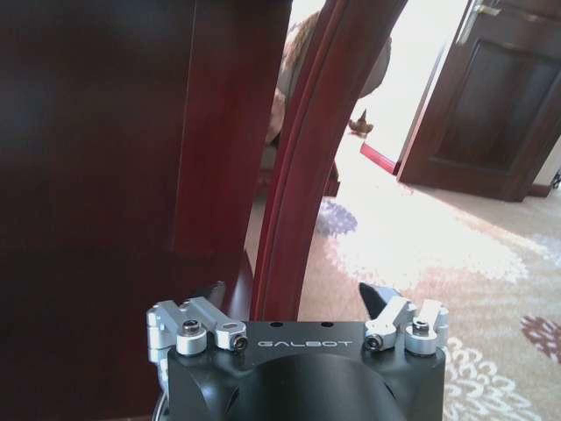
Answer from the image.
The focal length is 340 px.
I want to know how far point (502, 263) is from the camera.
137.2 centimetres.

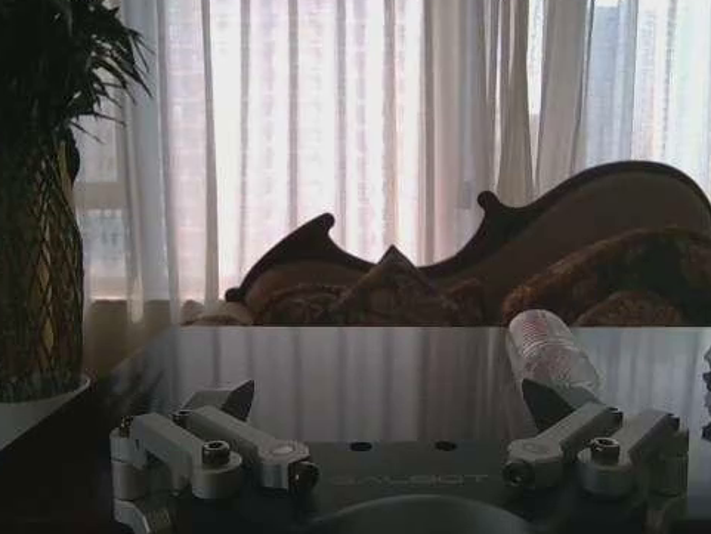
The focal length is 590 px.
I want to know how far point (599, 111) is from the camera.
259.3 centimetres.

